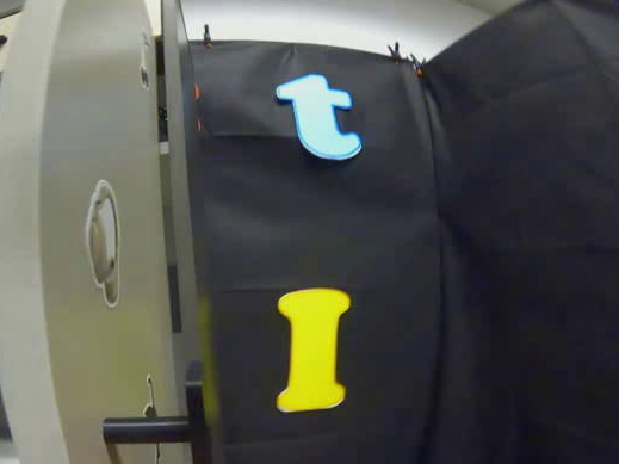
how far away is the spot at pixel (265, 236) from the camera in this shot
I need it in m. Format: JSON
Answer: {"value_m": 0.729}
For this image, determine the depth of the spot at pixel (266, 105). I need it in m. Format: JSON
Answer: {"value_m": 0.791}
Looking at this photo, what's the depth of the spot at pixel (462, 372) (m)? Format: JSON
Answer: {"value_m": 0.800}
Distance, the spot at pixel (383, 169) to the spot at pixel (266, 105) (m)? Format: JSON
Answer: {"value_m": 0.292}
